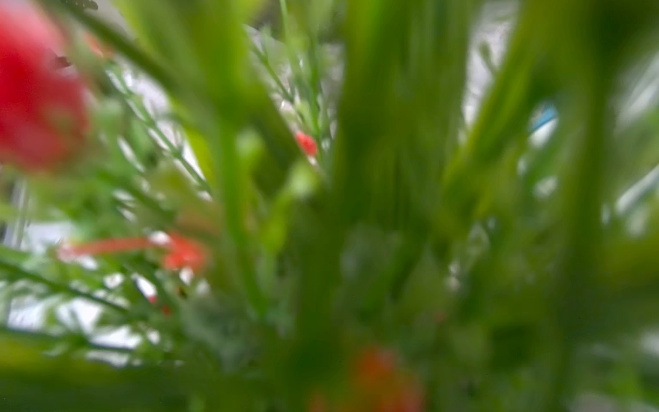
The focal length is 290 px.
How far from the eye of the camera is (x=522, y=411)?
0.239 feet

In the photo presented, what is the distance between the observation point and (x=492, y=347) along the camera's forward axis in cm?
9.0

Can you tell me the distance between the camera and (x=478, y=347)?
90mm

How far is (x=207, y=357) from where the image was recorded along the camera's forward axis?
0.097 meters

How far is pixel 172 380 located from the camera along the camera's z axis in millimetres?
84

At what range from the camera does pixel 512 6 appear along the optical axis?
6.8 cm

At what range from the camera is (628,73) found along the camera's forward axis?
0.211ft

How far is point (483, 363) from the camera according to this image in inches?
3.47
